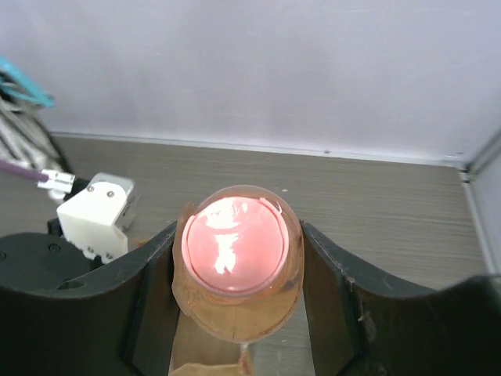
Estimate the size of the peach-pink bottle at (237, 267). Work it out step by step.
Real size ≈ 6.2 cm
Edge pixels: (236, 341), (239, 186)
Apparent size = √((239 − 236)² + (341 − 186)²) = 155 px
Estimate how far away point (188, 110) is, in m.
0.707
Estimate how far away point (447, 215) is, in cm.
64.0
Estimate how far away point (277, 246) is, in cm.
10.9
